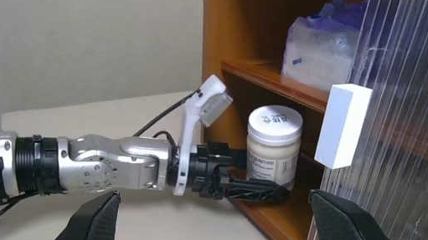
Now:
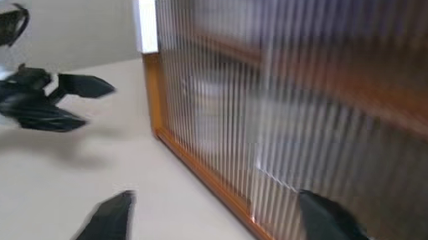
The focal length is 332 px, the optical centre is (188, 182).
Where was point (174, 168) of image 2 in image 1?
[238, 223]
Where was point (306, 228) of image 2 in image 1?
on the gripper
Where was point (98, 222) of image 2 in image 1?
on the gripper
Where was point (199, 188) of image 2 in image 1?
out of view
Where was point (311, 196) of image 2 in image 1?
on the gripper
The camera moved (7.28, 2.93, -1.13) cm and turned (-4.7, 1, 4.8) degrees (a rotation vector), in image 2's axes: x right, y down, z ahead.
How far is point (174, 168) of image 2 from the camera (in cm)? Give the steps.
In image 1: (238, 223)
Lens distortion: small
With the camera's turn undone = (238, 223) rotated by (4.7, -1, -4.8) degrees = (234, 191)
Disparity in x = 234 - 174 = 60 px
Pixels from centre = 234 - 188 = 46 px
Depth = (focal length * move right - pixels from centre * move ahead) / disparity = (332 * 7.28 - 46 * (-1.13)) / 60 = (2416.96 - (-51.98)) / 60 = 2468.94 / 60 = 41.1 cm
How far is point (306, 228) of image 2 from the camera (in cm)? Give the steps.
In image 1: it moves with the camera, so can't triangulate
Depth by eye ~ 10.0 cm
